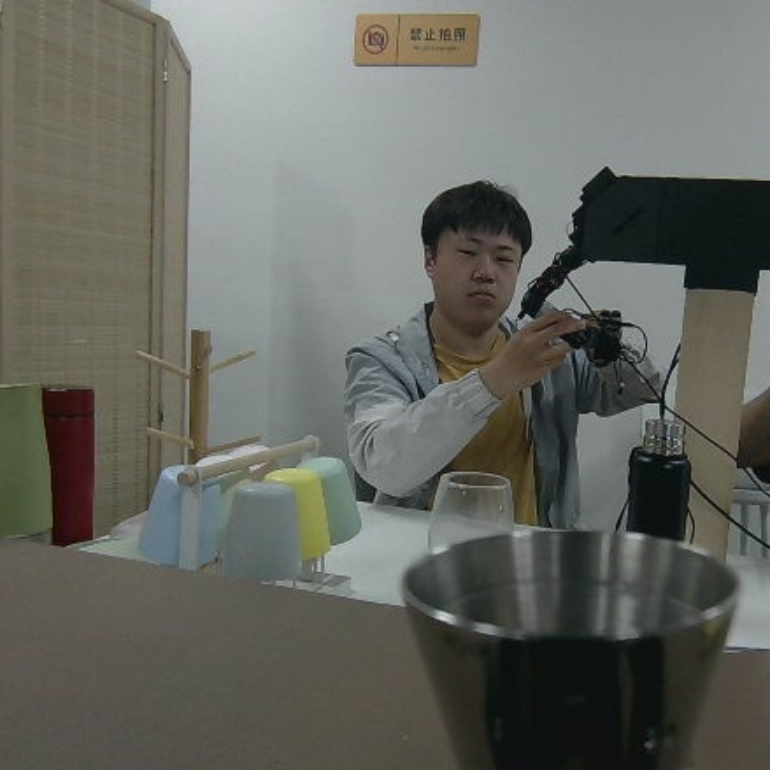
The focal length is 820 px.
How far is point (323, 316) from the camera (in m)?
2.657
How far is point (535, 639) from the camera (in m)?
0.221
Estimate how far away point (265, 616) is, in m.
0.608
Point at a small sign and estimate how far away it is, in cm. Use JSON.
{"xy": [386, 39], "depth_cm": 251.6}
